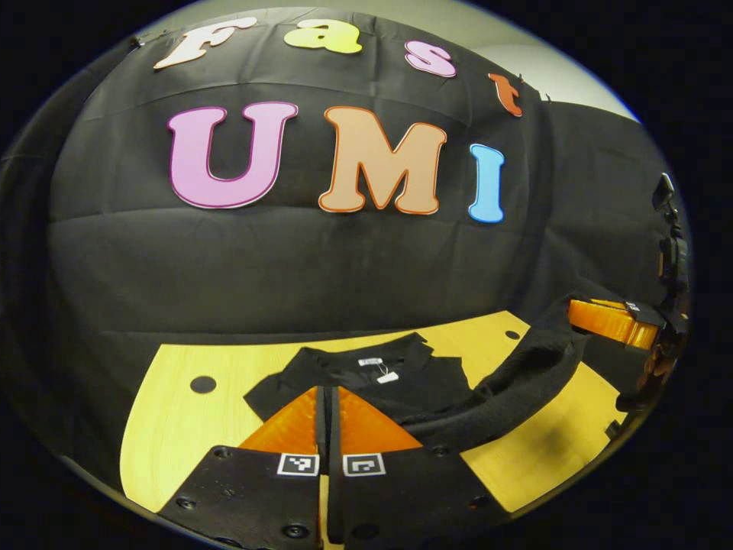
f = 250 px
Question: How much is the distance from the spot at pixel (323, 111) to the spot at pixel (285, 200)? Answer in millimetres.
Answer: About 265 mm

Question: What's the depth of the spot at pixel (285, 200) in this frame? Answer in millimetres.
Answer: About 491 mm

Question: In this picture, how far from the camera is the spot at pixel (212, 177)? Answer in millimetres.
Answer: About 411 mm

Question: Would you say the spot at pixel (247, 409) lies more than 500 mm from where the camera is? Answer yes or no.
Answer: No

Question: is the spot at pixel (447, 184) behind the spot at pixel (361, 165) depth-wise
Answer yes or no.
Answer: Yes

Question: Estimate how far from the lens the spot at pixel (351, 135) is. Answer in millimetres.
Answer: About 471 mm

